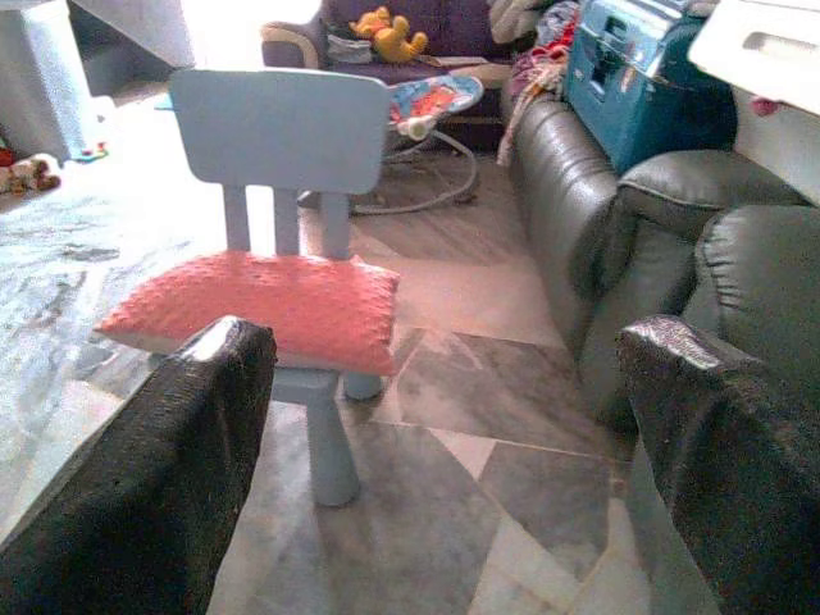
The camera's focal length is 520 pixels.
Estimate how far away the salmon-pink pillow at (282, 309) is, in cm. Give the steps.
Real size ≈ 39.6 cm
Edge pixels: (131, 296), (392, 319)
Size in pixels = √((392 − 131)² + (319 − 296)²) = 262 px
Distance from the camera = focal length × real size ÷ size in pixels = 520 × 39.6 ÷ 262 = 78.6 cm
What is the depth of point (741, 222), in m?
0.59
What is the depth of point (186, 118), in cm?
84.6
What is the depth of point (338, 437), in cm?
83.9
